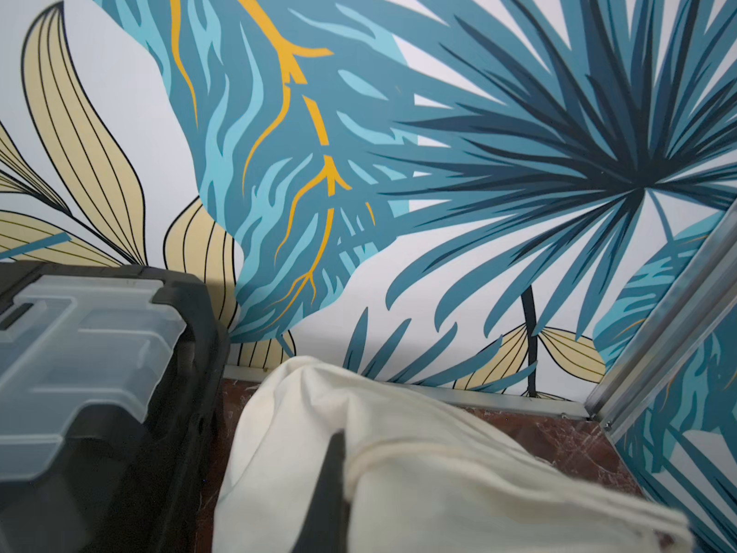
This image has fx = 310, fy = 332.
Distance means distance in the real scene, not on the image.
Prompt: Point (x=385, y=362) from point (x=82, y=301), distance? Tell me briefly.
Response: About 32.5 centimeters apart.

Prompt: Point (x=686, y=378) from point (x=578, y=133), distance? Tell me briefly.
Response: About 30.2 centimeters apart.

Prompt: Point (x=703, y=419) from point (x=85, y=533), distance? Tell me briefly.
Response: About 53.3 centimeters apart.

